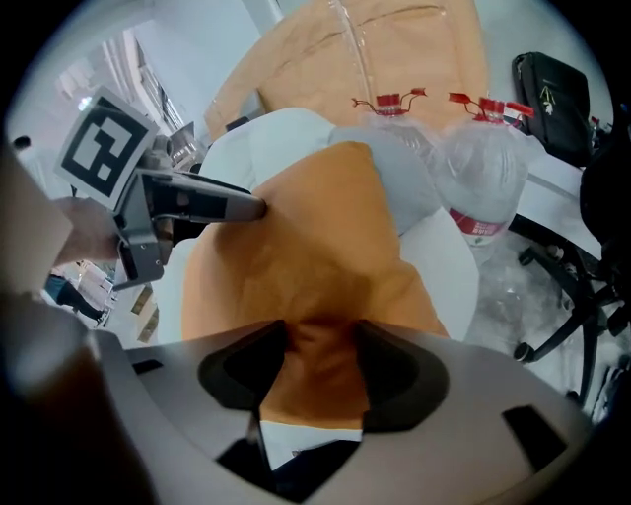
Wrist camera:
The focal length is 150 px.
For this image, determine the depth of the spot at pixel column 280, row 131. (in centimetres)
30.8cm.
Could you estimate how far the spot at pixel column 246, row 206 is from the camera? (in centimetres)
14.3cm.
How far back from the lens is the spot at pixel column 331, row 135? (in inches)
10.8in.
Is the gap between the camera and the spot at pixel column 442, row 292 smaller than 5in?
No.
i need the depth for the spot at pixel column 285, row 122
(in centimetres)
29.7cm.
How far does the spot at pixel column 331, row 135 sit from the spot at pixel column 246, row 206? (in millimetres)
262mm.
